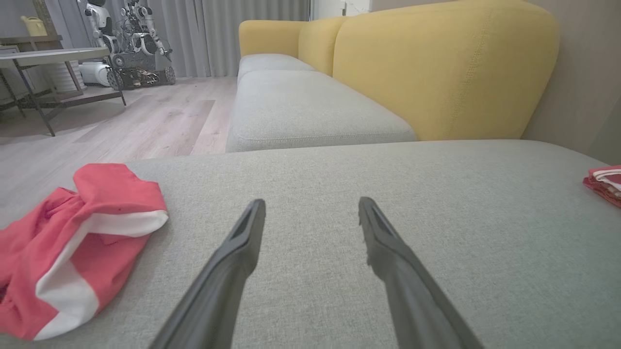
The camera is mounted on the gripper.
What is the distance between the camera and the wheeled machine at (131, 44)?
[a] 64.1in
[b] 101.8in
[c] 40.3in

b

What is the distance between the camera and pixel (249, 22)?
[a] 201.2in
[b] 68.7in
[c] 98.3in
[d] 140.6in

c

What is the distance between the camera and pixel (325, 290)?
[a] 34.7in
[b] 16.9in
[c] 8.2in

c

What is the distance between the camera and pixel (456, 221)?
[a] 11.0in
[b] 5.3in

a

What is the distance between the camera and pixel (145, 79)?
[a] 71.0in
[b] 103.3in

b

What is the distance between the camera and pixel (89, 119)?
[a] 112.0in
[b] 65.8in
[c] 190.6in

b

